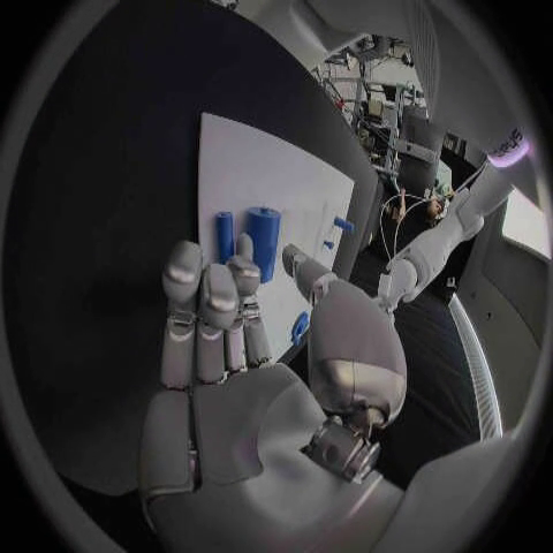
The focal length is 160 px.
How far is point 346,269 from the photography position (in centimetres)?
61.4

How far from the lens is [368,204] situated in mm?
557

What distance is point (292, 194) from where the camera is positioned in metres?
0.195

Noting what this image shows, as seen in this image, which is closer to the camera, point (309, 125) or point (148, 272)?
point (148, 272)

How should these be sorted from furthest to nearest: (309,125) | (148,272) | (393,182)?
(393,182) > (309,125) > (148,272)

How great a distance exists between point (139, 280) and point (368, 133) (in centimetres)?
165.4

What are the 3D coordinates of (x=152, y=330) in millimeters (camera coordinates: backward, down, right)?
(-123, 44, -121)

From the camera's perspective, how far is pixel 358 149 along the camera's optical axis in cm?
31.2

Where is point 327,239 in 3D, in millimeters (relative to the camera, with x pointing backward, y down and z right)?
(-324, -63, 119)

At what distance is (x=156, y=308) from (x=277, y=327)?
230mm

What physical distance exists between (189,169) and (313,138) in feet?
0.577

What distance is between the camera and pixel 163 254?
0.367 ft

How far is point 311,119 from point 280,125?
0.213 feet

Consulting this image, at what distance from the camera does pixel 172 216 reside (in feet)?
0.352

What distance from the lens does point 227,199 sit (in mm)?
134

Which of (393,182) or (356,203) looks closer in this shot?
(356,203)

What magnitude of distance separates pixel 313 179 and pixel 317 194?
0.086 ft

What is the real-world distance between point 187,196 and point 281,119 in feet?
0.398

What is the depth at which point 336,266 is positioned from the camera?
0.484m

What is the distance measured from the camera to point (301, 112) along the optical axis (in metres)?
0.152

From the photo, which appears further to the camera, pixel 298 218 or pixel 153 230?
pixel 298 218

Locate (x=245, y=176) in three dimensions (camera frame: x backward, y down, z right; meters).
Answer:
(-0.138, -0.077, -0.027)

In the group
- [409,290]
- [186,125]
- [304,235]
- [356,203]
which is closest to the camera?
[186,125]
